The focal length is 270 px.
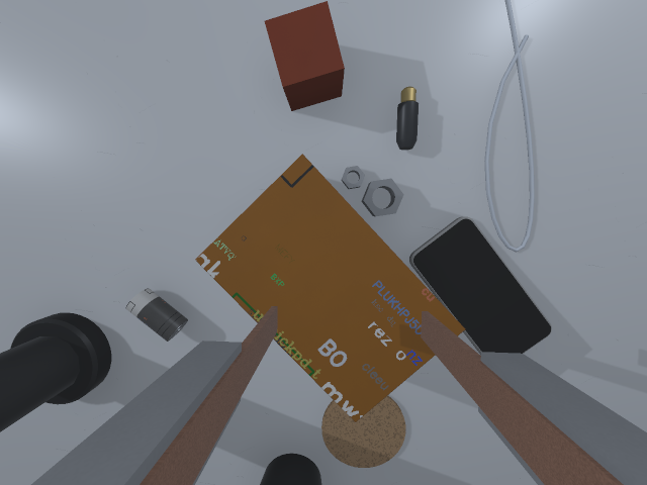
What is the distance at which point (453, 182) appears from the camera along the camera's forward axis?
261mm

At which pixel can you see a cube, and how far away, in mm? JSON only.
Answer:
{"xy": [307, 56], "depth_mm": 206}

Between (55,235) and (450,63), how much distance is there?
1.382 ft

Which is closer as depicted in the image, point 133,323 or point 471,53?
point 471,53

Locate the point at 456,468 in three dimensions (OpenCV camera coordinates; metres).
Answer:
(0.142, 0.242, 0.290)

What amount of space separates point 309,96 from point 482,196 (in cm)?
18.7

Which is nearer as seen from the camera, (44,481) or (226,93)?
(44,481)

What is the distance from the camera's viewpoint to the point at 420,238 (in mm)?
267

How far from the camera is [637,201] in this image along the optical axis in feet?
0.848

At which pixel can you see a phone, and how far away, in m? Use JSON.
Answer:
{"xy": [479, 289], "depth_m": 0.262}

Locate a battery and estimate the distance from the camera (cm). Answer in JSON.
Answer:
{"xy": [157, 314], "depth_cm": 25.6}

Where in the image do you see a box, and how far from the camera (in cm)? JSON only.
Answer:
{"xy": [327, 288], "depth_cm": 18.5}

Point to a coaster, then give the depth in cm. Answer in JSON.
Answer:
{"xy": [365, 434], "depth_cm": 28.5}

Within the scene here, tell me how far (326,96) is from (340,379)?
0.236m

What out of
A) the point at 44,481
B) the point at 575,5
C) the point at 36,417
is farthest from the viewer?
the point at 36,417

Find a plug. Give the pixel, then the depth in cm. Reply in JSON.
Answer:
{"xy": [407, 119], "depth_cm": 23.9}

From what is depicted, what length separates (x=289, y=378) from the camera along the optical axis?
285mm

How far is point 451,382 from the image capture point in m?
0.281

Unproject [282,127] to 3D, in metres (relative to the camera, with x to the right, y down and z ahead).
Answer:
(-0.039, -0.110, 0.259)

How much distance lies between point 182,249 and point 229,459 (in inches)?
9.22

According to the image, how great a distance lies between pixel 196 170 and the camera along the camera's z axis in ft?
0.871

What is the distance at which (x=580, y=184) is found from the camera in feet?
0.847

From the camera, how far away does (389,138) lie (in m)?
0.258
